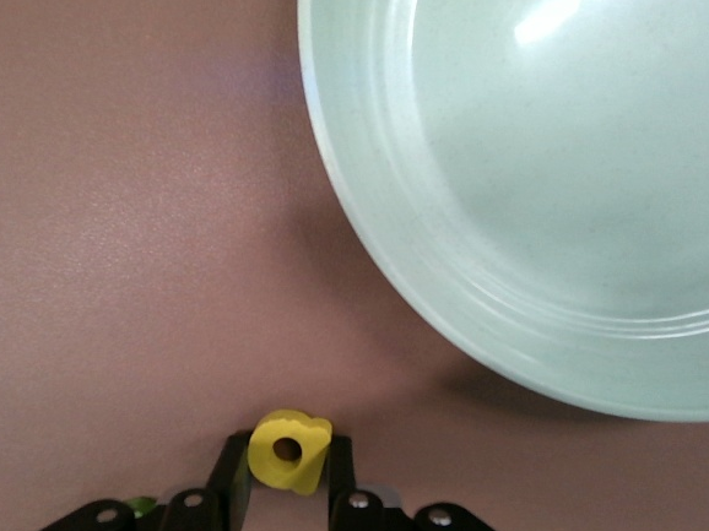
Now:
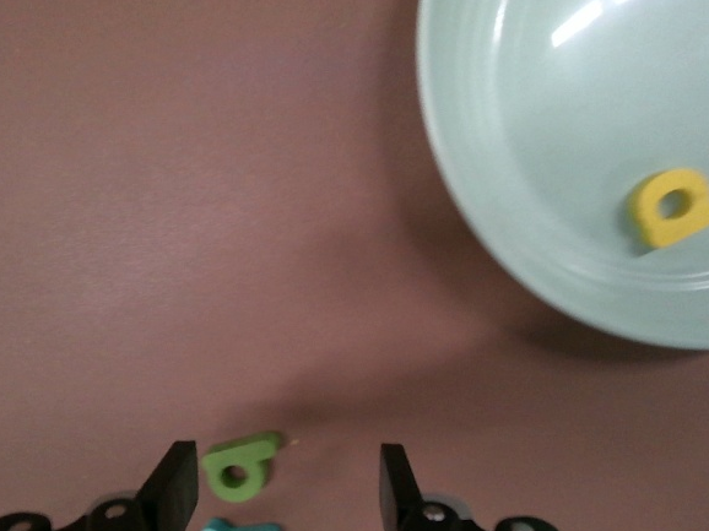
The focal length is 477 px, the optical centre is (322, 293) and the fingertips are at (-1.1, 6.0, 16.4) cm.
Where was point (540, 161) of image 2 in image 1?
[473, 174]
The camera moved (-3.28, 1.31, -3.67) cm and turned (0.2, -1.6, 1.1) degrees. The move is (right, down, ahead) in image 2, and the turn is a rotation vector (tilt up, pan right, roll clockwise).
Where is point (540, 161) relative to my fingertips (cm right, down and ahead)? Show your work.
In image 1: (473, 174)
Lens distortion: small
Without the rotation = (473, 174) rotated by (-0.2, 1.6, -1.1) degrees = (485, 172)
Disparity in x = 485 - 540 = -55 px
Pixels from centre = 485 - 322 = 163 px
Depth = (focal length * move right - pixels from centre * move ahead) / disparity = (477 * (-3.28) - 163 * (-3.67)) / (-55) = (-1564.56 - (-598.21)) / (-55) = -966.35 / (-55) = 17.6 cm
Right of the camera = (x - centre x) * depth / focal length = (540 - 322) * 17.6 / 477 = 8.0 cm
Down from the camera = (y - centre y) * depth / focal length = (161 - 293) * 17.6 / 477 = -4.9 cm
From the fingertips = (right, down, depth) - fingertips = (8.0, -4.9, 17.6) - (-1.1, 6.0, 16.4) = (9.1, -10.9, 1.2) cm
Between the fingers? no
